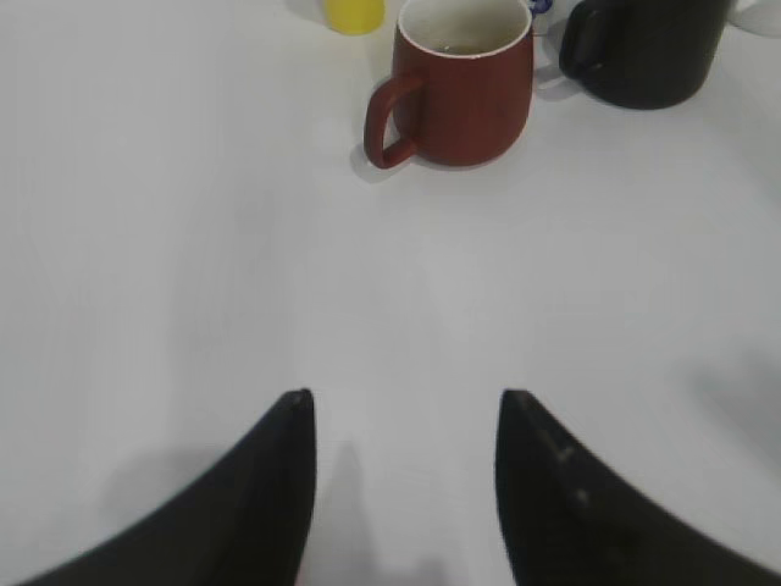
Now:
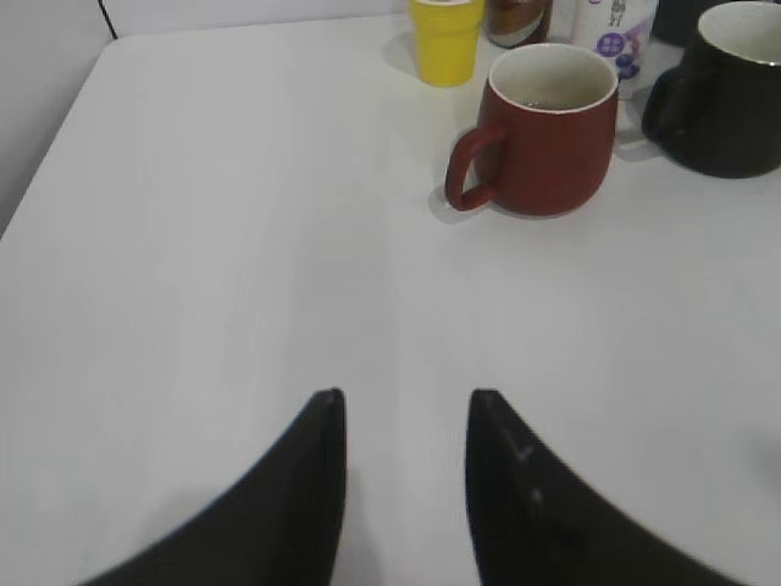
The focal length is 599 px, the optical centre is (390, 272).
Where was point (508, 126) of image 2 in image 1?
[423, 74]
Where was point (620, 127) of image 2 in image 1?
[538, 65]
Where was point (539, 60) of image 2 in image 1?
out of view
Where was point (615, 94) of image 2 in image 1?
[530, 31]
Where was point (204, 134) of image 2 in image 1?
[95, 107]
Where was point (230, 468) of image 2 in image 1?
[164, 472]
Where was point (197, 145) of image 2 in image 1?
[88, 120]
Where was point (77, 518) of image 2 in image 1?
[2, 547]
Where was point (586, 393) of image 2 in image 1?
[525, 346]
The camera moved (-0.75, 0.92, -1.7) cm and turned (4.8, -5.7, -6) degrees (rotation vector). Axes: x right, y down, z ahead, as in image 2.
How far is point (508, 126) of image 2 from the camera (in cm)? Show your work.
In image 1: (423, 74)
Lens distortion: small
Without the rotation = (423, 74) rotated by (-4.8, 5.7, 6) degrees = (500, 134)
Shift in x = 500 - 508 = -8 px, too small to triangulate
Depth: about 36.7 cm
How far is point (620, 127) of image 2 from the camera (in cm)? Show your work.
In image 1: (538, 65)
Lens distortion: small
Without the rotation = (538, 65) rotated by (-4.8, 5.7, 6) degrees = (617, 134)
Shift in y = 134 - 127 = 7 px, too small to triangulate
Depth: about 46.0 cm
